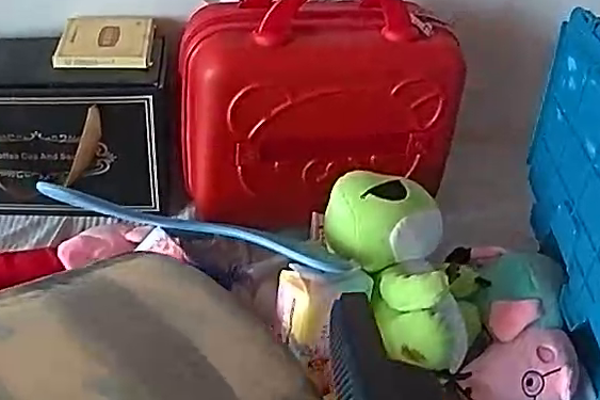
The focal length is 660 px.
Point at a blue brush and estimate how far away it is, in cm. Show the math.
Location: (312, 260)
Opposite edges: (34, 183), (354, 270)
Size in the image = sqrt((354 - 34)**2 + (270 - 183)**2) = 332 px
Real size ~ 27.1 cm
Distance from the camera = focal length * real size / size in the image = 660 * 27.1 / 332 = 53.9 cm
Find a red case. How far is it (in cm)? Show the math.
Location: (295, 92)
Opposite edges: (181, 92), (462, 80)
Size in the image = sqrt((462 - 181)**2 + (92 - 80)**2) = 281 px
Real size ~ 29.0 cm
Distance from the camera = focal length * real size / size in the image = 660 * 29.0 / 281 = 68.1 cm
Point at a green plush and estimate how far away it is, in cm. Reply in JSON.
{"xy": [377, 222], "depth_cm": 55.1}
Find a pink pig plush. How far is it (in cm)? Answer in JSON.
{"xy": [525, 377], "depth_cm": 52.7}
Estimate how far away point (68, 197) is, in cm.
50.7
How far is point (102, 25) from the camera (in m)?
0.730
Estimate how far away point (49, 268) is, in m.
0.575
